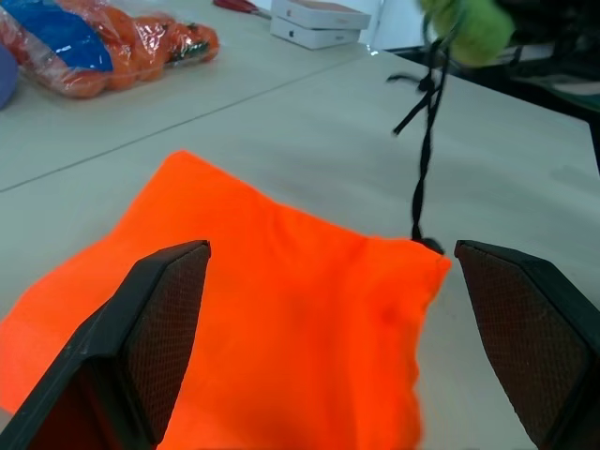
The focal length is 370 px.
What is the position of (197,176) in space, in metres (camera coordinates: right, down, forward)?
(-0.059, -0.029, 0.212)

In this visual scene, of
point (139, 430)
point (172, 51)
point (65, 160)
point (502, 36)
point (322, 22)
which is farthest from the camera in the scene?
point (322, 22)

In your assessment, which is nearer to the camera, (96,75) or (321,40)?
(96,75)

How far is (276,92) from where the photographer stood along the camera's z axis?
444 mm

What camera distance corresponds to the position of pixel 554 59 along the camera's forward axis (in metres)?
0.179

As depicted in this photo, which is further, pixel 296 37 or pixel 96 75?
pixel 296 37

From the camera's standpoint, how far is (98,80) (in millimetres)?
333

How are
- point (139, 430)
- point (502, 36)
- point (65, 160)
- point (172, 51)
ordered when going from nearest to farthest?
1. point (139, 430)
2. point (502, 36)
3. point (65, 160)
4. point (172, 51)

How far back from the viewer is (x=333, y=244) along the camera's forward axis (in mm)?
198

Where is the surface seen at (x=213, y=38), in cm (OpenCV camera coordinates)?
(-10.7, -23.5, 45.7)

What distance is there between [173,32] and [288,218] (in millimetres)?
336

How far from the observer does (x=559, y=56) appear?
177mm

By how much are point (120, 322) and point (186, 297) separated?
0.92 inches

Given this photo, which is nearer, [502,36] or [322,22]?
[502,36]

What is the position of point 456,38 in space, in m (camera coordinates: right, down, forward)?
(0.063, -0.075, 0.145)

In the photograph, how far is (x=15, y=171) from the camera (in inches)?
9.79

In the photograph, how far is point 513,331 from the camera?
7.6cm

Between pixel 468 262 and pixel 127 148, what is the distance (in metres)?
0.278

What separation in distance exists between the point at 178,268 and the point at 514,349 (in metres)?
0.073

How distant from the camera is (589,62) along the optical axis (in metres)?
0.173

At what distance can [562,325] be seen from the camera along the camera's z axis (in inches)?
2.45

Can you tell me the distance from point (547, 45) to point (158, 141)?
0.275m

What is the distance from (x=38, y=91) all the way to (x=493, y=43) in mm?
369
